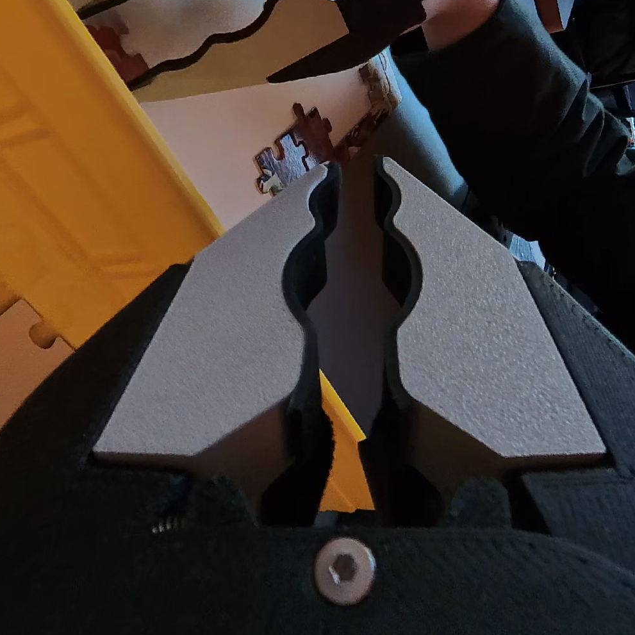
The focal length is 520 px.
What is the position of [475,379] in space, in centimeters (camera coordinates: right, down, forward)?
(2.3, 0.8, 7.5)

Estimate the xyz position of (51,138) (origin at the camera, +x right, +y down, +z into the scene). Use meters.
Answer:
(-0.064, -0.044, 0.124)

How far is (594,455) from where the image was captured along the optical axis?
6.6 cm

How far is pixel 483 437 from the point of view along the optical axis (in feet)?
0.226

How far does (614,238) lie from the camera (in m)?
0.381

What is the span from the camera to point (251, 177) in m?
0.278

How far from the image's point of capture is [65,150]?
0.125 meters

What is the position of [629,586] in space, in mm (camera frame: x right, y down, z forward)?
(30, 25, 53)

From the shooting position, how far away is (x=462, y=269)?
9.2cm

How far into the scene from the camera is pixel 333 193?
122mm

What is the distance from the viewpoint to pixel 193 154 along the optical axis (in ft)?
0.809

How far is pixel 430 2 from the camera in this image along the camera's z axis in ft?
0.790
